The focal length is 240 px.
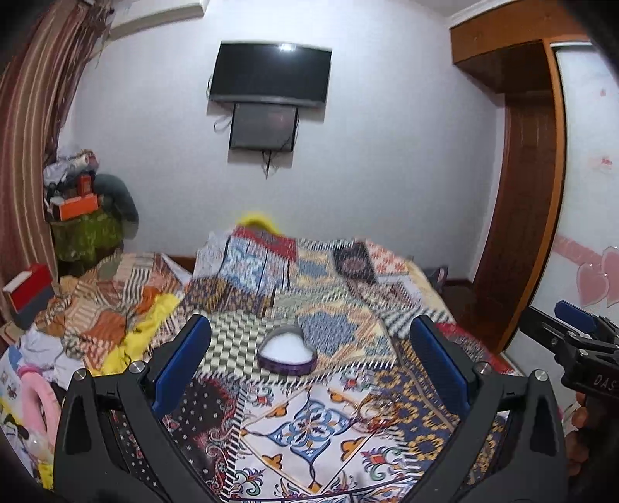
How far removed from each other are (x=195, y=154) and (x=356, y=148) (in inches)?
41.77

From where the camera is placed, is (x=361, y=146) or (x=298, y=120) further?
(x=361, y=146)

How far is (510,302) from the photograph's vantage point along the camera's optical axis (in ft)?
4.58

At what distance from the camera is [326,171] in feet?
4.95

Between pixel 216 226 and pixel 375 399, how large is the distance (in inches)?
58.71

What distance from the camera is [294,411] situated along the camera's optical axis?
0.28m

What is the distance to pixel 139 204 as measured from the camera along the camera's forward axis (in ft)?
4.45

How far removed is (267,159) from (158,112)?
34.17 inches

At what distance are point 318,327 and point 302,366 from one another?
0.12 metres

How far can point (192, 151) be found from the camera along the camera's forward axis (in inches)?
51.89

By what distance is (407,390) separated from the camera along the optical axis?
280 mm

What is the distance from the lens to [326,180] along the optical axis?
1532mm

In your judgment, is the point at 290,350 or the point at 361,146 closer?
the point at 290,350

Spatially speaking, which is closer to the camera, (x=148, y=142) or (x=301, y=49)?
(x=301, y=49)

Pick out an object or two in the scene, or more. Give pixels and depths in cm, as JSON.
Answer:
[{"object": "heart-shaped jewelry box", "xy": [287, 353], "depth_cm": 38.0}, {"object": "television", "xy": [269, 76], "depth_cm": 116.0}, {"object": "bed", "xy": [333, 433], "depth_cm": 21.3}]

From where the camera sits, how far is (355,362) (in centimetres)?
34.4

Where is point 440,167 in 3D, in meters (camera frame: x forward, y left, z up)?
(1.609, -1.041, 0.649)

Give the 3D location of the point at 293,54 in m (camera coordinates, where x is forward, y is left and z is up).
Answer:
(1.122, 0.107, 1.226)
